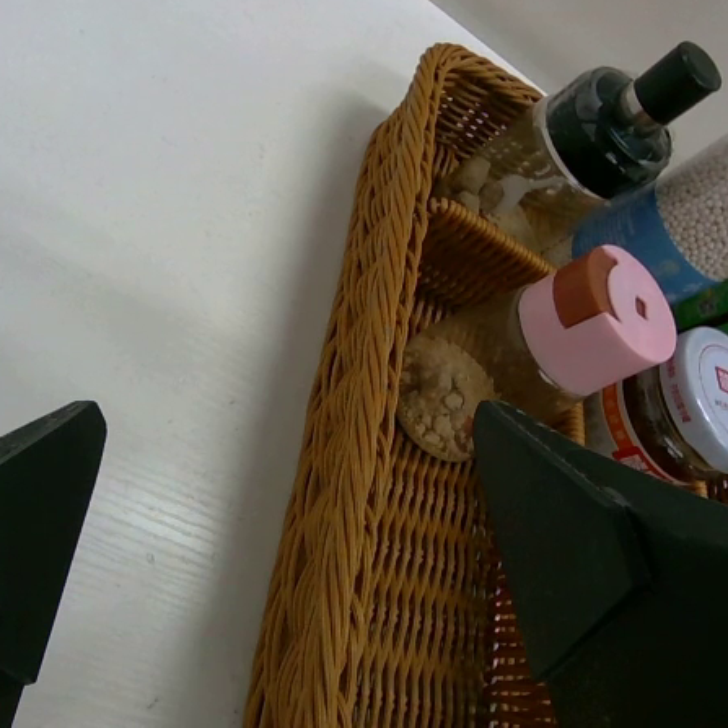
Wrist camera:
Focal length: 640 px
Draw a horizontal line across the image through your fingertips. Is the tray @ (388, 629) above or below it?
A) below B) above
A) below

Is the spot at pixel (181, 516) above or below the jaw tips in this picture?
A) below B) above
A) below

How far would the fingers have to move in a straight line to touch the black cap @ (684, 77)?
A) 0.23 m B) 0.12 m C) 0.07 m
A) 0.23 m

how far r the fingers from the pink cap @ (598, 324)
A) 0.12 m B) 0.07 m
A) 0.12 m

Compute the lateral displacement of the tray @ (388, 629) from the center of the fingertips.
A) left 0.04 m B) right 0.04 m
B) right 0.04 m

